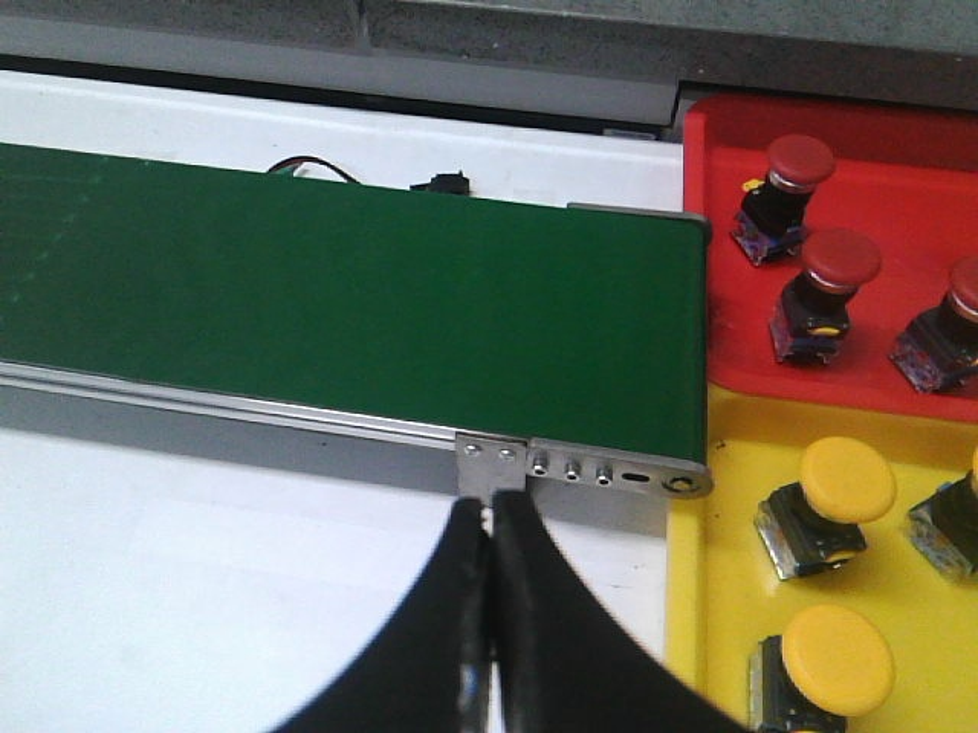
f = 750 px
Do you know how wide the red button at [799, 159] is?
3.4 cm
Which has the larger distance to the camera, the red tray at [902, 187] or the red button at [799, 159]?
The red tray
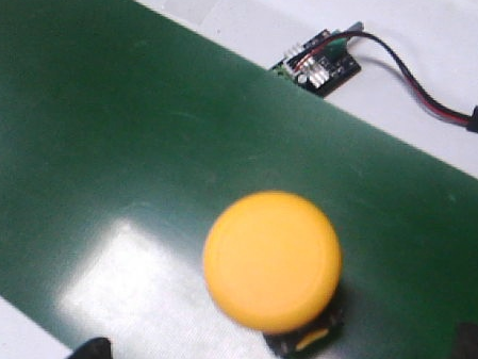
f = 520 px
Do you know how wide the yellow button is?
3.9 cm
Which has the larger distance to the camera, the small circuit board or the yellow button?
The small circuit board
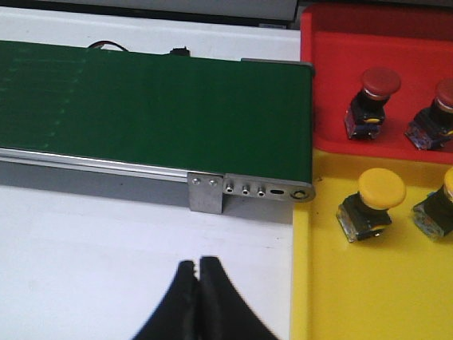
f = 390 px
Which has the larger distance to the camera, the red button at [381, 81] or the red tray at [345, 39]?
The red tray
